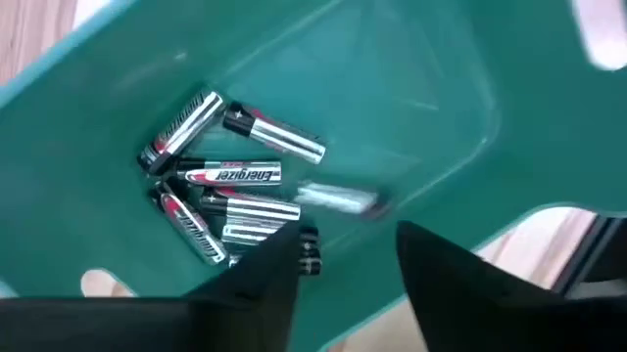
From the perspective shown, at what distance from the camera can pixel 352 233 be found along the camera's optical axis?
183 mm

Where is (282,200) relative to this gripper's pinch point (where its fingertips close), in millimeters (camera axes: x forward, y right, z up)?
(54, -28, 8)

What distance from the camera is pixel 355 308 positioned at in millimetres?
151

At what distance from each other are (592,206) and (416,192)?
0.078 metres

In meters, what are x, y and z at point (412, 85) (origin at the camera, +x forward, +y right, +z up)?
(0.166, 0.050, 0.049)

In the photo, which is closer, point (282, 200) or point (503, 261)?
point (282, 200)

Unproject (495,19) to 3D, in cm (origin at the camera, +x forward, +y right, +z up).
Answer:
(14.9, 8.5, 7.6)

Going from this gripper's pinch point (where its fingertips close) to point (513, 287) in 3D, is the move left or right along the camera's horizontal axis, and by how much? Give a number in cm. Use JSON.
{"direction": "right", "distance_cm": 2.7}

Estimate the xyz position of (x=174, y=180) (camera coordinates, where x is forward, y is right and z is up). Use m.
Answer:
(0.155, -0.070, -0.001)

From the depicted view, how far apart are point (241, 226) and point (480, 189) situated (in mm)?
130

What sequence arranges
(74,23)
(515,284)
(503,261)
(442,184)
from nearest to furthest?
(515,284) → (74,23) → (442,184) → (503,261)

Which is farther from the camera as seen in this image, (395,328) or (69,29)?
(395,328)

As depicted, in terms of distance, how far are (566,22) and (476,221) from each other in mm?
92

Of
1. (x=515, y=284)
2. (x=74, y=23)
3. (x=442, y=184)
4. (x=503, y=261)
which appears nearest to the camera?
(x=515, y=284)

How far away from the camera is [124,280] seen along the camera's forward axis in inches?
6.57

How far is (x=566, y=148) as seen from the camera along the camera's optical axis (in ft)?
0.480

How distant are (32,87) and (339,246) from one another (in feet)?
0.489

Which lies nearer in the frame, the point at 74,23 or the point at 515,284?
the point at 515,284

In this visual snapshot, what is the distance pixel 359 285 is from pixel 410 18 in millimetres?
136

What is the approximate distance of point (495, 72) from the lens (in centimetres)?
16.5

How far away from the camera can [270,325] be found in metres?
0.066

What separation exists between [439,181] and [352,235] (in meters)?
0.059

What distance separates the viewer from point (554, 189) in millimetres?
151

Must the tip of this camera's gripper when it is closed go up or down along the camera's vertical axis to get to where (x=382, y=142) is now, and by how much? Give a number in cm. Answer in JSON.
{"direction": "up", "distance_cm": 3.9}

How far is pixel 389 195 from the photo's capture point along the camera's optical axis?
0.181m

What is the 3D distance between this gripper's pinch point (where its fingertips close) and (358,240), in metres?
0.076

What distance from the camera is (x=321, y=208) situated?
17.5 centimetres
